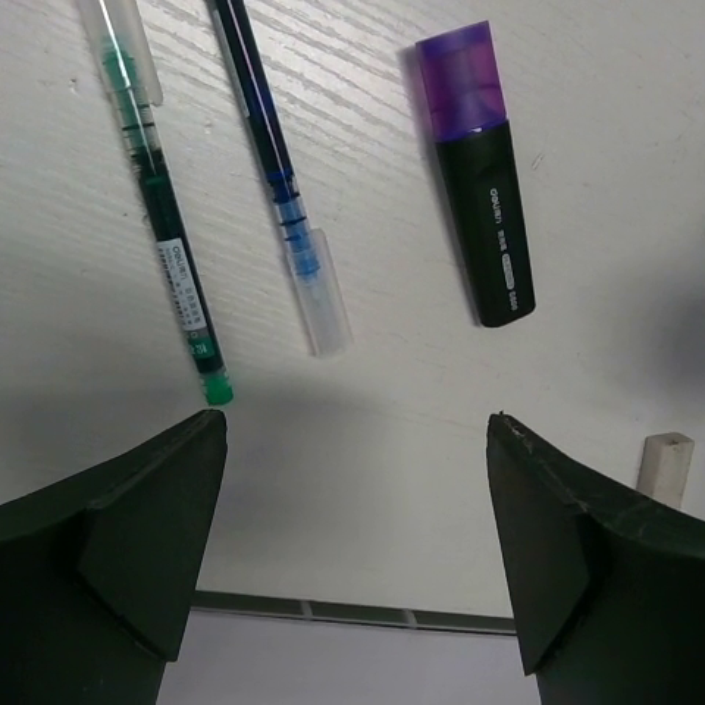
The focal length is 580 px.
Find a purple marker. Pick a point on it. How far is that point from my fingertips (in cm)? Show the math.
Where the fingertips would meet: at (353, 423), depth ≈ 14.9 cm
Purple marker: at (458, 59), depth ≈ 18.6 cm
Forward = object depth − fingertip depth = 18.6 − 14.9 = 3.7 cm
Right of the fingertips ≈ 3.3 cm
Down from the fingertips ≈ -11.4 cm
Total distance = √(forward² + right² + down²) = √(3.7² + 3.3² + (-11.4)²) = 12.4 cm
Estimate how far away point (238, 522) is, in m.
0.226
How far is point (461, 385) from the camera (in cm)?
24.1
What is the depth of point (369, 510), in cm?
24.5
